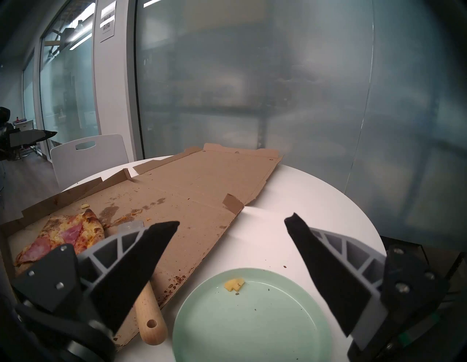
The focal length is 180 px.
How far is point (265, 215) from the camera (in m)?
0.429
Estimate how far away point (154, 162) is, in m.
0.697
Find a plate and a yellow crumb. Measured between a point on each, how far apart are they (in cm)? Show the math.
Plate: at (253, 324), depth ~ 20.1 cm
Yellow crumb: at (234, 283), depth ~ 25.0 cm
Difference across the image ~ 3.7 cm
Depth difference = 25.0 - 20.1 = 4.9 cm
Straight-line distance = sqrt(difference across the image**2 + depth difference**2) = sqrt(3.7**2 + 4.9**2) = 6.1 cm
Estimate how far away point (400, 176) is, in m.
0.637
